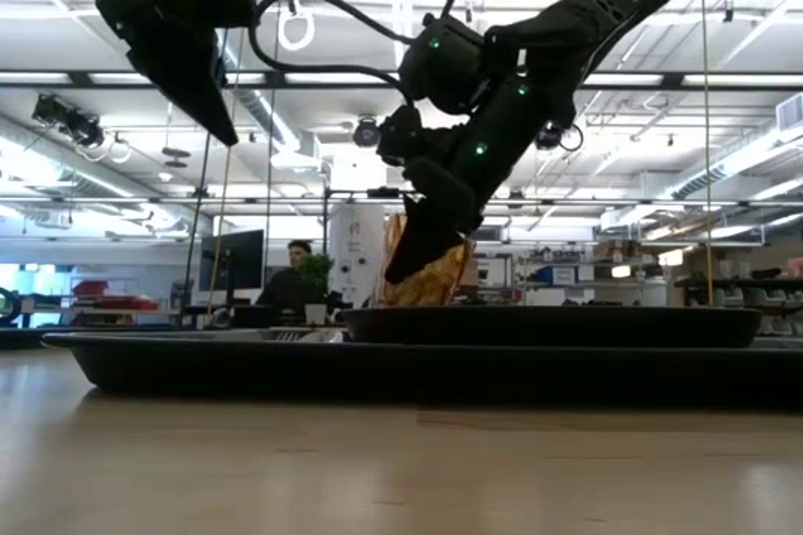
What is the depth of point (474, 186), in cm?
34.4
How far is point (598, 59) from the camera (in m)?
0.44
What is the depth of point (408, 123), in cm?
39.7
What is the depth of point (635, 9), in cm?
41.0
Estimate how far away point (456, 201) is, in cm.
34.2
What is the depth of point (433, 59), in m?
0.42
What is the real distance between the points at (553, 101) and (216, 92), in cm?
27.6
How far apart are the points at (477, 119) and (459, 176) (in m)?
0.09
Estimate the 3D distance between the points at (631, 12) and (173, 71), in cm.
37.6
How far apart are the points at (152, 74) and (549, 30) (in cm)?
31.1
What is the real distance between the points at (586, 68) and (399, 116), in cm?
17.4
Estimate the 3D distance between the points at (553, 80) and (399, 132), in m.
0.15
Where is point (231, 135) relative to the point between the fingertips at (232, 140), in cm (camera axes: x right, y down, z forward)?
0.1, -0.2, -0.6
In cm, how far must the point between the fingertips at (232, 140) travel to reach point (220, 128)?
1.4
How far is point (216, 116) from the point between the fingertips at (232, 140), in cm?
2.3
